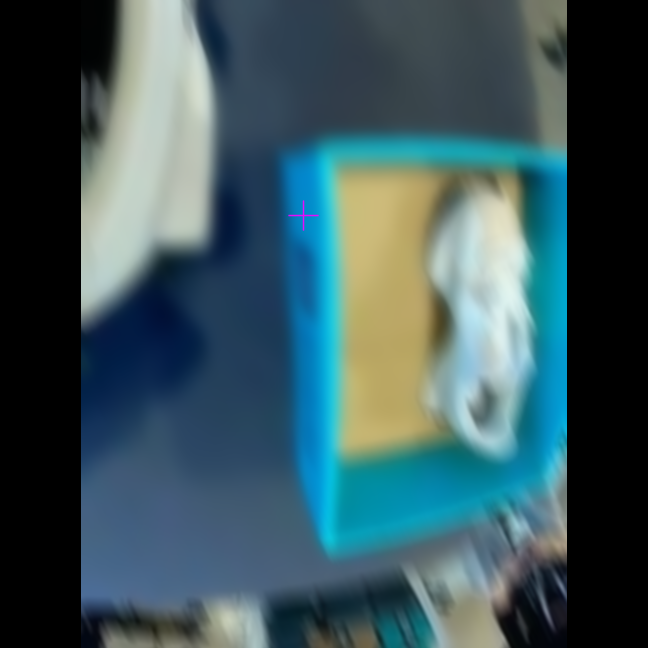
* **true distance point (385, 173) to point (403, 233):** 0.066 m
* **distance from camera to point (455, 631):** 1.781 m
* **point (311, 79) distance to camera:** 0.363 m
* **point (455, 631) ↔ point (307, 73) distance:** 2.496 m
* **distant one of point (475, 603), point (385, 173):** Point (475, 603)
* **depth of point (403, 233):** 0.436 m
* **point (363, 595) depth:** 1.598 m
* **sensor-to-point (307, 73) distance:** 0.360 m
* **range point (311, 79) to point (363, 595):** 1.901 m
